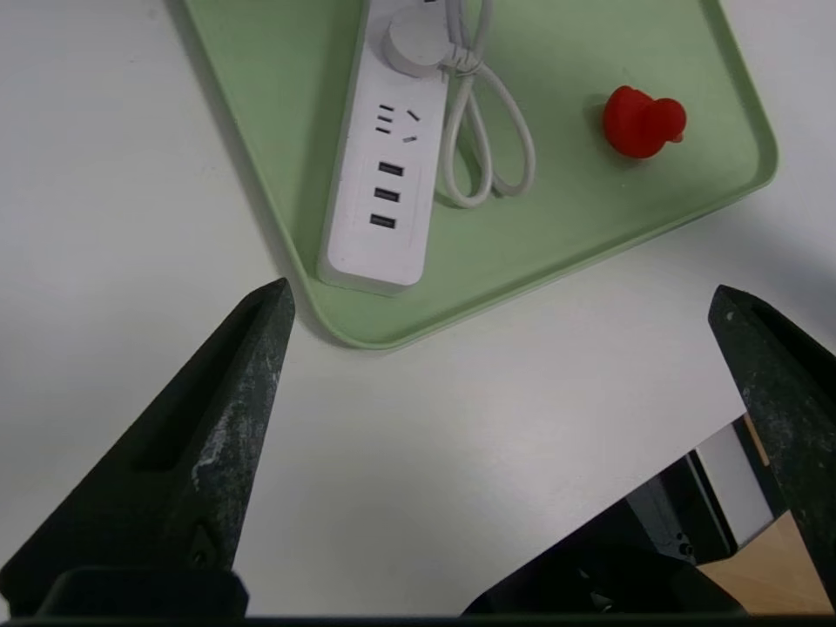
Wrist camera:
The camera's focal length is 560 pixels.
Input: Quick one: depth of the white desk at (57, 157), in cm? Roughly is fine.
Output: 25cm.
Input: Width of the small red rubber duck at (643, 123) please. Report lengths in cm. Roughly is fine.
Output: 5cm.
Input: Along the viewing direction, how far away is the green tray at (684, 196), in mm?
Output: 397mm.
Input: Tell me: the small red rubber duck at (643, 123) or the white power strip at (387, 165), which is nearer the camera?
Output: The white power strip.
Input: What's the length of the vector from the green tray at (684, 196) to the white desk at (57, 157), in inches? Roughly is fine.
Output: 15in.
